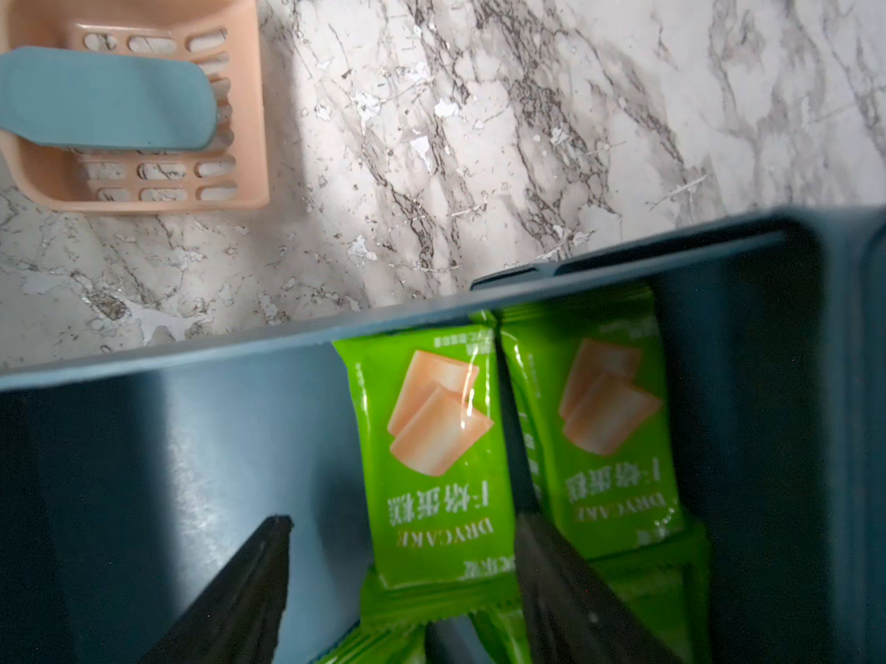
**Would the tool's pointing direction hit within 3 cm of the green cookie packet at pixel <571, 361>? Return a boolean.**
false

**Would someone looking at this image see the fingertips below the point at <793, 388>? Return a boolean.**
true

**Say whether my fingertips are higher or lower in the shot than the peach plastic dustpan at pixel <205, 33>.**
lower

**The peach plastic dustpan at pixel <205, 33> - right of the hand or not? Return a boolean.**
false

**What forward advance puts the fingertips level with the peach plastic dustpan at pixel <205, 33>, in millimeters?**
144 mm

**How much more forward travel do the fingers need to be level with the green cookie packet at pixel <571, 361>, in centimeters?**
3.1 cm

